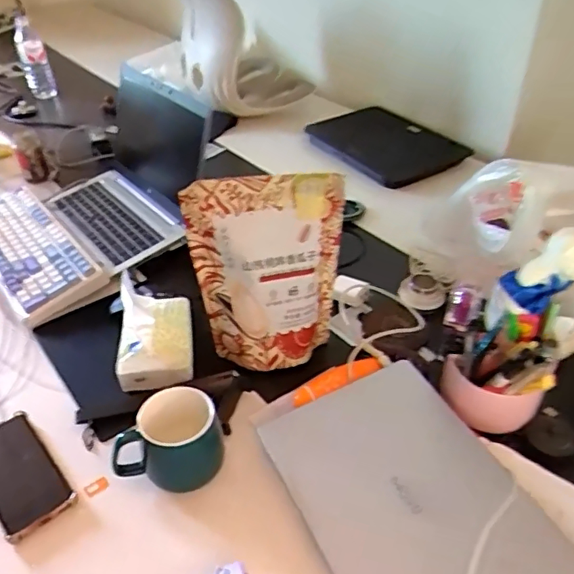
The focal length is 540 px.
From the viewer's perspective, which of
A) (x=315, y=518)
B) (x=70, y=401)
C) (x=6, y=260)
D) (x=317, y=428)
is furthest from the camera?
(x=6, y=260)

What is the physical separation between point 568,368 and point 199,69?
3.973 feet

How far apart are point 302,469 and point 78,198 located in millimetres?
802

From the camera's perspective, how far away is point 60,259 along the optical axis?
925 millimetres

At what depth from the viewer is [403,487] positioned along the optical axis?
59.5 centimetres

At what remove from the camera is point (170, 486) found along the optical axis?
61.9cm

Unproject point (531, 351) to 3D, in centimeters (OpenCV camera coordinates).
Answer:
(27.0, 7.1, 60.2)

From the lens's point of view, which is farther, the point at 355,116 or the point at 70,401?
the point at 355,116

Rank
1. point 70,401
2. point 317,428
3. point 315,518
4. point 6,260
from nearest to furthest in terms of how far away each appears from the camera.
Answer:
point 315,518 < point 317,428 < point 70,401 < point 6,260

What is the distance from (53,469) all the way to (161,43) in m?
1.489

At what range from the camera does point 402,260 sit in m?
1.009

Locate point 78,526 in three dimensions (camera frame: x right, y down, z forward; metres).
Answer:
(-0.230, 0.264, 0.600)

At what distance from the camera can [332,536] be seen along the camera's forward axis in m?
0.574

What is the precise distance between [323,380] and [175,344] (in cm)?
20.6

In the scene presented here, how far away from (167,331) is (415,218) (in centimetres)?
54.0

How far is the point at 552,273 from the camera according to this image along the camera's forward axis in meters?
0.563

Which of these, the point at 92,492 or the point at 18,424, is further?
the point at 18,424

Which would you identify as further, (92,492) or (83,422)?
(83,422)

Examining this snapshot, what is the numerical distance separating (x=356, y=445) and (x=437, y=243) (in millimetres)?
483

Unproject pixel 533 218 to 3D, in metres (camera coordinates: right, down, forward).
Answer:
(0.310, -0.086, 0.685)

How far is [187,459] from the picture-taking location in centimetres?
63.0

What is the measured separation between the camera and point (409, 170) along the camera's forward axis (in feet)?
3.883

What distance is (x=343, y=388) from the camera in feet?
2.248
